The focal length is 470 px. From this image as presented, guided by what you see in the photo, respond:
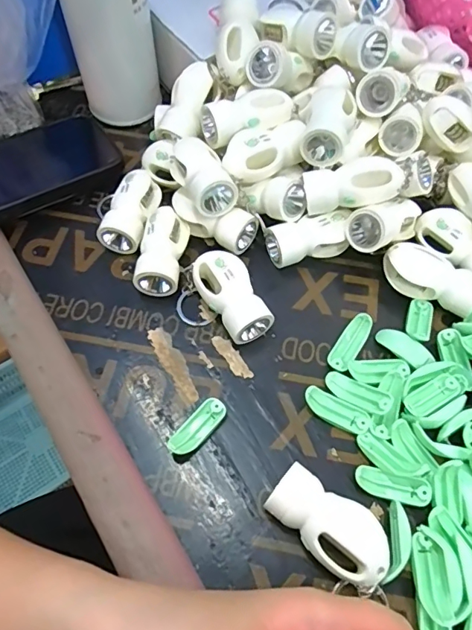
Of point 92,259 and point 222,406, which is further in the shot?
point 92,259

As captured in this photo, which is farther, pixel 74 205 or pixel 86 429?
pixel 74 205

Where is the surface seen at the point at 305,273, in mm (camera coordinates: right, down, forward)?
(51, -30, 343)

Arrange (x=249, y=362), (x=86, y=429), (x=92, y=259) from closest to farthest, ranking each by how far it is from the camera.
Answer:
(x=86, y=429)
(x=249, y=362)
(x=92, y=259)

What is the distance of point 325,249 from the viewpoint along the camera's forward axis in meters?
0.340

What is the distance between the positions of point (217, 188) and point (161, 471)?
0.185 meters

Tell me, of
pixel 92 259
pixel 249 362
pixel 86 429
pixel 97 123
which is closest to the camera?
pixel 86 429

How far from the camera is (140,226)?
338mm

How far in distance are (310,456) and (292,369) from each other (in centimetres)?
5.7

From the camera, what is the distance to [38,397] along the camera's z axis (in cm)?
28.6

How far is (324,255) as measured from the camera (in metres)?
0.343

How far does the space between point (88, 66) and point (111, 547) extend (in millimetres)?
374

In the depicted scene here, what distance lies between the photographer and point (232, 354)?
31.2 cm

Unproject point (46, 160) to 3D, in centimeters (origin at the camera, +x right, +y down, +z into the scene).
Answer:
(-16.4, -13.4, 40.7)

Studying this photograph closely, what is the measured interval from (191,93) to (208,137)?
0.134 ft

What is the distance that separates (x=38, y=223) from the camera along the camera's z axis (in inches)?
14.23

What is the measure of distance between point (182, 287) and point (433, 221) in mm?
185

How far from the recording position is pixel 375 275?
13.58 inches

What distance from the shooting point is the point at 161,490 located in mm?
270

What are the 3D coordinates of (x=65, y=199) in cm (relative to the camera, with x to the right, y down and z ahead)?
(-13.2, -8.9, 36.5)

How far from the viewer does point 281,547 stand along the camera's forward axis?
25.7 centimetres

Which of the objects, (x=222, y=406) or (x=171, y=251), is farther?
(x=171, y=251)

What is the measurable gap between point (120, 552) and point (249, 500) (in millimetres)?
74
